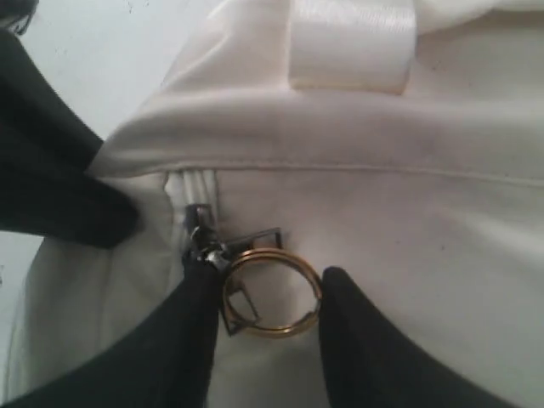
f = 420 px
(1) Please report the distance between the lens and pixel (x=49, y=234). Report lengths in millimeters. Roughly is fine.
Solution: 131
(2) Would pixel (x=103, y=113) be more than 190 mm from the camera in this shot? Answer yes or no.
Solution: Yes.
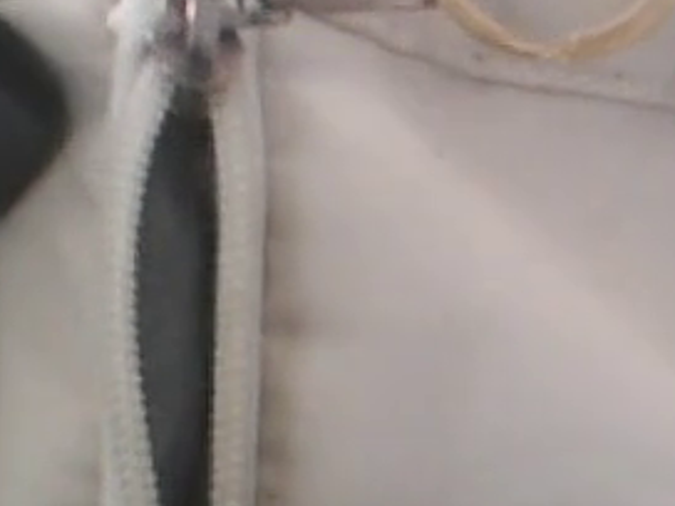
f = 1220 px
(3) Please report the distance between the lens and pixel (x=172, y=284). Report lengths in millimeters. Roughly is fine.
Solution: 127
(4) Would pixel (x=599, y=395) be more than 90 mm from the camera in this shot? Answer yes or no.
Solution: Yes.
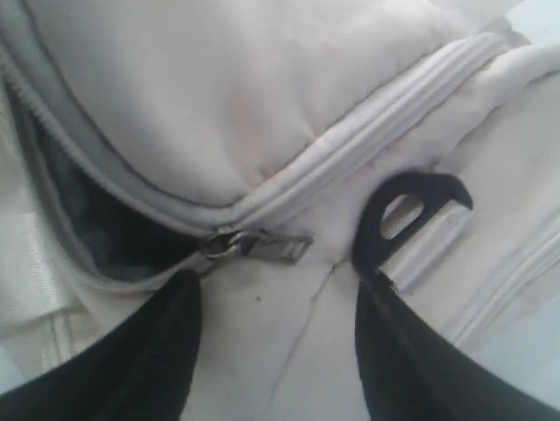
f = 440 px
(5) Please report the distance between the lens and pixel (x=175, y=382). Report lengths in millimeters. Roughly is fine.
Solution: 97
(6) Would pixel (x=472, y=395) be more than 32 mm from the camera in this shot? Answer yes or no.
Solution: Yes.
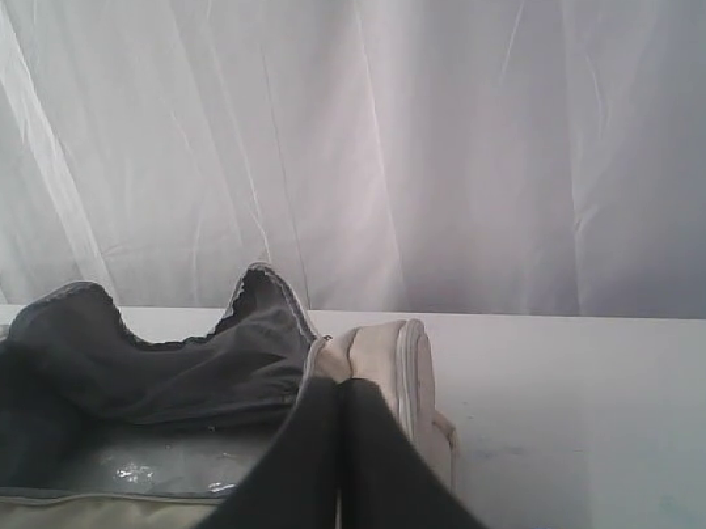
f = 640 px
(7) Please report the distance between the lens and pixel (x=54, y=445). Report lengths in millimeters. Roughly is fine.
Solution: 573
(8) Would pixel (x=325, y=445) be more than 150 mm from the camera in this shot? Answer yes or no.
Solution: No.
